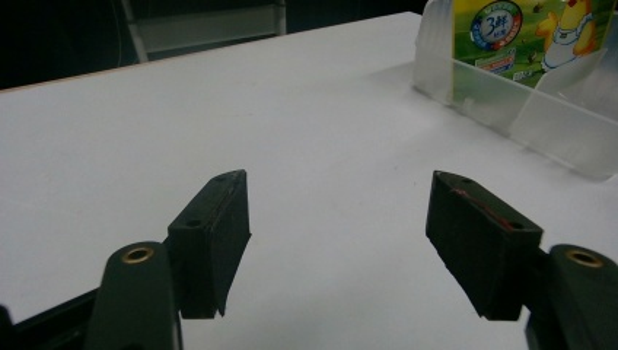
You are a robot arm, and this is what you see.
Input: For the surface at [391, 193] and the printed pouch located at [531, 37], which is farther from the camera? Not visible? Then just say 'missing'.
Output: The printed pouch located at [531, 37]
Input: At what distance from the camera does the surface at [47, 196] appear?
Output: 23.3 cm
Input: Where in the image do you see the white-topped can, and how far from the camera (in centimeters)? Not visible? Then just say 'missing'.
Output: missing
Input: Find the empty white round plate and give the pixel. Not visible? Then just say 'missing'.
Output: missing
